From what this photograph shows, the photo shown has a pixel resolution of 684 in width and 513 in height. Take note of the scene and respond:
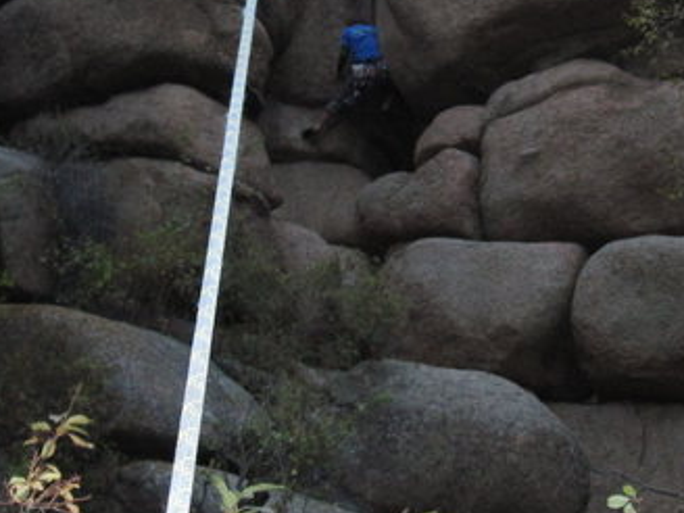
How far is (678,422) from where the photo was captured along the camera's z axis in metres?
10.3

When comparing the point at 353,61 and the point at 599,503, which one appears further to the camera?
the point at 353,61

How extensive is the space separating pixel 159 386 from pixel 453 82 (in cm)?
528

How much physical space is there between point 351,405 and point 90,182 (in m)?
2.98

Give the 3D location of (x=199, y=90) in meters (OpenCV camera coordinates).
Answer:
(-1.22, -1.42, 11.81)

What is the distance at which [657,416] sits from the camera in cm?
1037

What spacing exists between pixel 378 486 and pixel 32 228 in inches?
122

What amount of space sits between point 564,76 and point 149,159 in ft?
11.3

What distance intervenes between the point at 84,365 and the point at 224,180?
453 cm

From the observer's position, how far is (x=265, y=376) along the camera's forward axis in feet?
30.2

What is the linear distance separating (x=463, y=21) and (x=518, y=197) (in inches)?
67.7

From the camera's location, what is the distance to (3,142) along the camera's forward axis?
11945 mm

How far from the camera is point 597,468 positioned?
10110 mm

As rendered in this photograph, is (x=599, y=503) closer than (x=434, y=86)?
Yes

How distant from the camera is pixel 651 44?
11179 mm

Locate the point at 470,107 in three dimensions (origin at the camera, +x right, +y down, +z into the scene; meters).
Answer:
(1.12, -1.31, 12.10)

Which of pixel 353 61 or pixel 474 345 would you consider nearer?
pixel 474 345

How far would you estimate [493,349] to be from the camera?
1055cm

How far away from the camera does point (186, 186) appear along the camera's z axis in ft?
35.5

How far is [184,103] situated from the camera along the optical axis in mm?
11415

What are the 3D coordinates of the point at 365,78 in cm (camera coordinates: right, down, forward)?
(22, -166, 1285)
